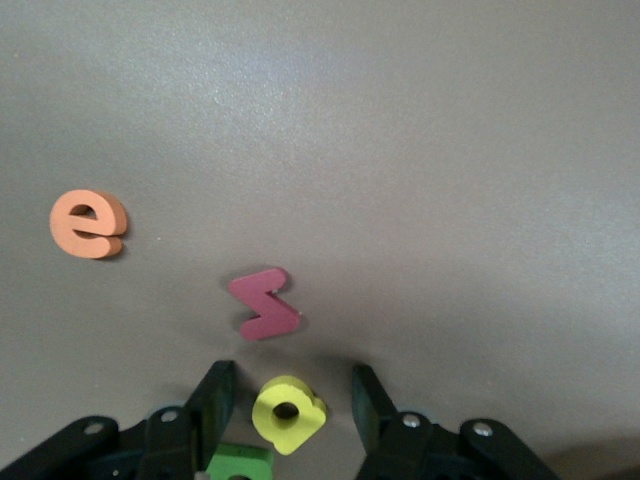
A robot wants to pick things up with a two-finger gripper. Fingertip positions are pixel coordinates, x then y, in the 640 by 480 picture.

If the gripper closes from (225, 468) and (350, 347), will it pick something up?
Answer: No

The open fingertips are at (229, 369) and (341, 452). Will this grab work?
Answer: Yes

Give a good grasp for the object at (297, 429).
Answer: [[214, 387], [363, 432]]

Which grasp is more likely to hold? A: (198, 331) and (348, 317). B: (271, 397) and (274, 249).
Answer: A

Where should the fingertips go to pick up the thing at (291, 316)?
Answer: [[197, 235], [334, 366]]

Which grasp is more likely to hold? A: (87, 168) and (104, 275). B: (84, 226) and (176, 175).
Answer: A

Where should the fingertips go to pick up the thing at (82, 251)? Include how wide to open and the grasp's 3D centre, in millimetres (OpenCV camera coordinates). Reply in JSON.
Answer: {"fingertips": [[34, 221], [152, 223]], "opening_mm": 47, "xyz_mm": [-90, -7, 150]}

